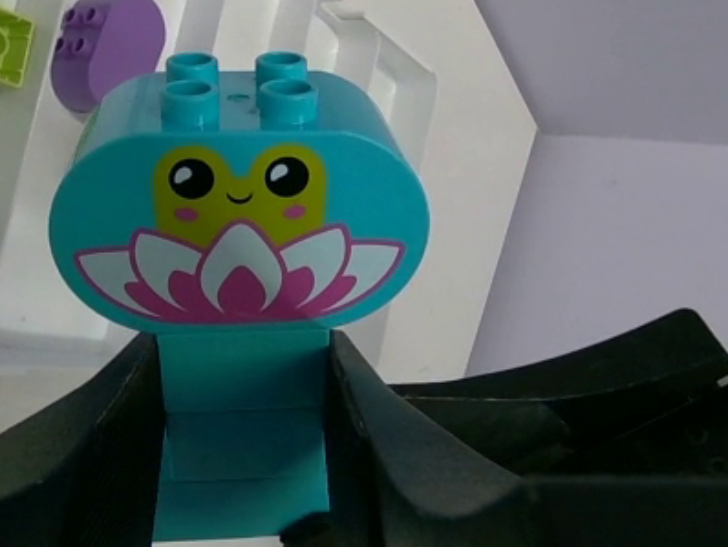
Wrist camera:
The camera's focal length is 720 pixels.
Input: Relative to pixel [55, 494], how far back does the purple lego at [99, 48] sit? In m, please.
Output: approximately 0.260 m
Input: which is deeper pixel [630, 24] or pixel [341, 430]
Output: pixel [630, 24]
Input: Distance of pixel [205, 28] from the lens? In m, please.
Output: approximately 0.400 m
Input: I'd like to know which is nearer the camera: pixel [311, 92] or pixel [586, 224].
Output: pixel [311, 92]
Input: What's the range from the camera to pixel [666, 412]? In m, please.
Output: approximately 0.207 m
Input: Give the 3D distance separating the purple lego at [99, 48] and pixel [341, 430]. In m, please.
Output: approximately 0.280 m
